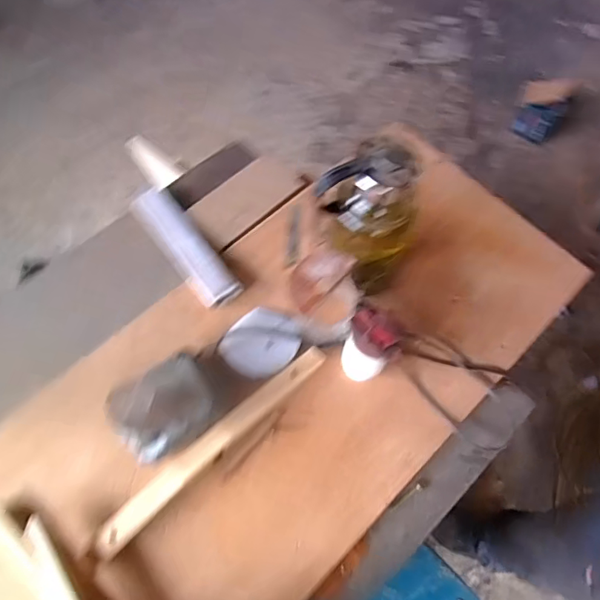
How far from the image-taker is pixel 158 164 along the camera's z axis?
0.94m

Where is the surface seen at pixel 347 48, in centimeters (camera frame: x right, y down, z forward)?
(20.0, -105.3, 203.2)

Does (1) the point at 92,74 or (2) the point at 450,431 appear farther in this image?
(1) the point at 92,74

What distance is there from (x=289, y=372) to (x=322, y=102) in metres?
1.56

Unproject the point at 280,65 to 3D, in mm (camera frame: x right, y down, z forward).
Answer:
(-78, -931, 1929)

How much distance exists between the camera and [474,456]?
0.57 meters

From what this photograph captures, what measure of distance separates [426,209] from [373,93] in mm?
1296

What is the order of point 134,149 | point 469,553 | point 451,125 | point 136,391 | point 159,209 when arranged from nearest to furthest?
point 136,391, point 159,209, point 134,149, point 469,553, point 451,125

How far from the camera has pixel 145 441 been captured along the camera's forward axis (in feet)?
1.68

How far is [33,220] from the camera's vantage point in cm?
171.5

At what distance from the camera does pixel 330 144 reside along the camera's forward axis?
180.1cm

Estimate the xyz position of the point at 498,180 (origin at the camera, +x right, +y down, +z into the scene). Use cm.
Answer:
(71.9, -43.1, 172.6)

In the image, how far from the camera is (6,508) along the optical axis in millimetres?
516

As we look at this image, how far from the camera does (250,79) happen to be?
1.88 metres

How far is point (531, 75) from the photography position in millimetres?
1959

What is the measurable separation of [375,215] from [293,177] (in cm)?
25.5

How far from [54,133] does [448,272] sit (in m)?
1.74

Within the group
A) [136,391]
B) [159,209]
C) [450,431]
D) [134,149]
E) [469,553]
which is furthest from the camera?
[469,553]

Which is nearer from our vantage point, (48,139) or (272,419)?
(272,419)

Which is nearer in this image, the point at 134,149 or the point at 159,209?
the point at 159,209

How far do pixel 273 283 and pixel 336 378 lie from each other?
0.15 m

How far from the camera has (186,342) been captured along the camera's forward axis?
0.61 metres

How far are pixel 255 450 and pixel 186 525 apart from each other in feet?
0.34
